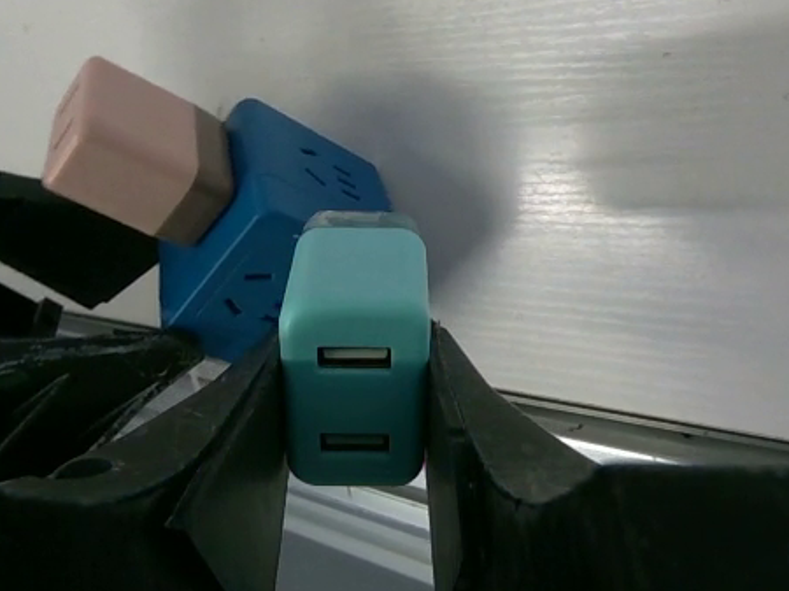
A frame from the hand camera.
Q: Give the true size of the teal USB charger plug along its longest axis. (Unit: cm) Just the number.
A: 5.6
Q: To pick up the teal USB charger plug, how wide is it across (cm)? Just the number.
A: 2.5
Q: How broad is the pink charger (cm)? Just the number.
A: 5.0
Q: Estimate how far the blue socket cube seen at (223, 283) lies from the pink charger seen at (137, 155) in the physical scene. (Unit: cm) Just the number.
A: 4.2
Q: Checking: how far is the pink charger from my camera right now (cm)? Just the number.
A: 17.4
